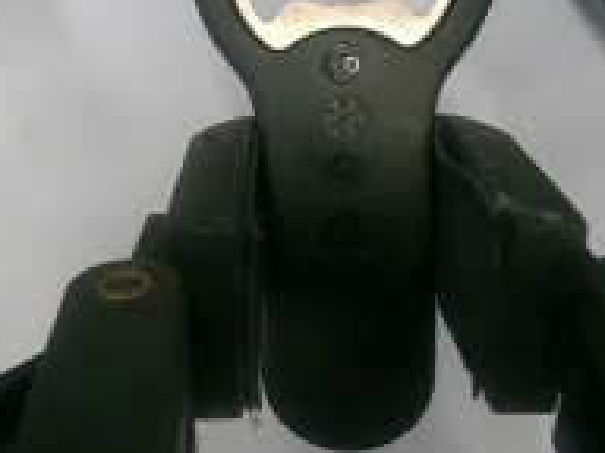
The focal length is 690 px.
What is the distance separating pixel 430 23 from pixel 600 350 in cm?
4.6

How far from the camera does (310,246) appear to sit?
3.59 inches

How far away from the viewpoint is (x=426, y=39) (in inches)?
3.47

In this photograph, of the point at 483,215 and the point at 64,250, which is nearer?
the point at 483,215

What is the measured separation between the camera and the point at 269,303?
9.3 cm

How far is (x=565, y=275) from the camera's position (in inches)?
2.95

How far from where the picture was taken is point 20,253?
187 millimetres

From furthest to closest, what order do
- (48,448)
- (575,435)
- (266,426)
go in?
(266,426) → (575,435) → (48,448)

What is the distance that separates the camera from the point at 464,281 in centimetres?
8.6

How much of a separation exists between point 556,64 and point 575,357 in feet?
0.324

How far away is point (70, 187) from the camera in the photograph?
184 mm

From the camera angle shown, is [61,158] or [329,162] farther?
[61,158]

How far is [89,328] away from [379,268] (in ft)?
0.132

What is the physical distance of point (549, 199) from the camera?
0.077 meters

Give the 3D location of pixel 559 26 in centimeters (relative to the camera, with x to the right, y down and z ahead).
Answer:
(5.9, -4.6, 15.4)

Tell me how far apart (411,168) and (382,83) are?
12mm

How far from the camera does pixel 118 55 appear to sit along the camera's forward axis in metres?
0.183

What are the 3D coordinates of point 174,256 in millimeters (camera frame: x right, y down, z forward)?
(-14, 3, 76)

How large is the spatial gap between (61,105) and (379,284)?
12.9cm

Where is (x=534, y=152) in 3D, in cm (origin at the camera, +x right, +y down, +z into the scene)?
(5.2, -1.7, 15.4)

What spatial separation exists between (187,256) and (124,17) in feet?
0.423

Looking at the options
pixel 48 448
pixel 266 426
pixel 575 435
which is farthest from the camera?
pixel 266 426
